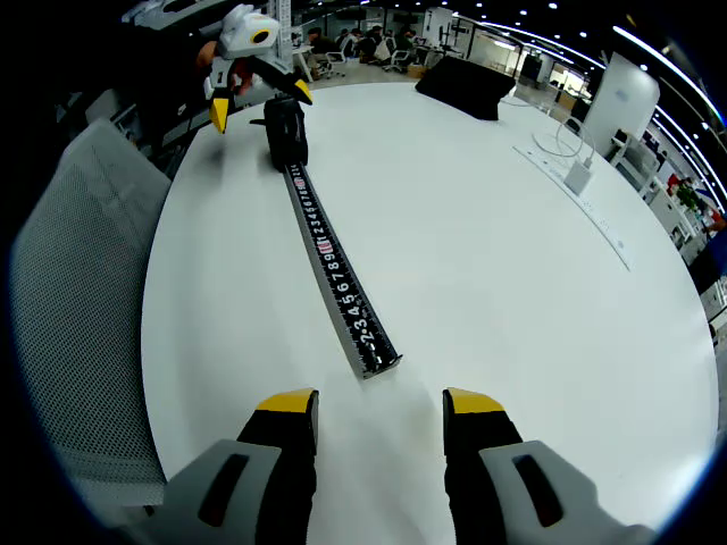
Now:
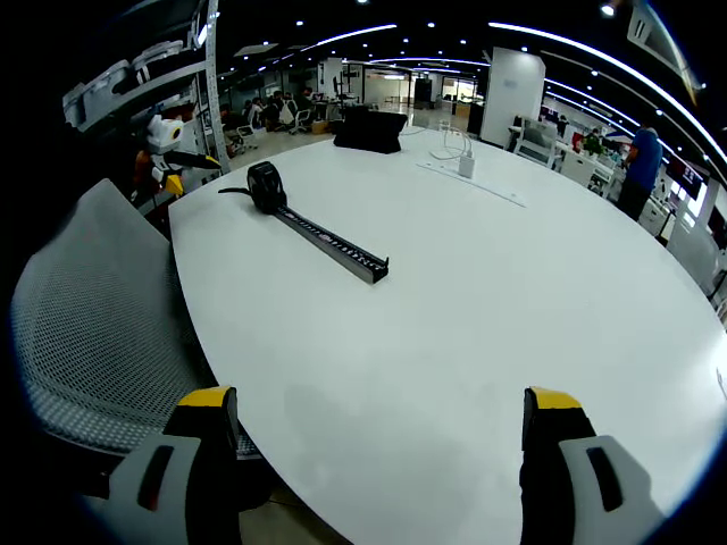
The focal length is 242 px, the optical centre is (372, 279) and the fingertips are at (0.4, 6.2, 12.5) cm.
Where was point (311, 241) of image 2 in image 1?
[301, 229]
